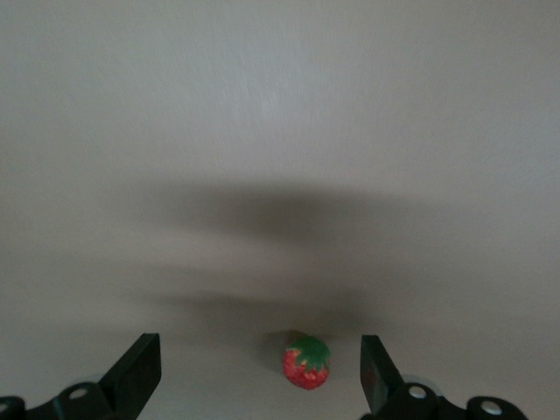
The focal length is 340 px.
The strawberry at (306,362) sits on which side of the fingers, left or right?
To center on the strawberry at (306,362), the arm must translate right.
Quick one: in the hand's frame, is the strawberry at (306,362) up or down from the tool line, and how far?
The TCP, moving up or down in gripper coordinates to center on the strawberry at (306,362), needs to go 0.035 m down.
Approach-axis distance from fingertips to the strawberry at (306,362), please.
The gripper's remaining advance to be level with the strawberry at (306,362) is 0.044 m.
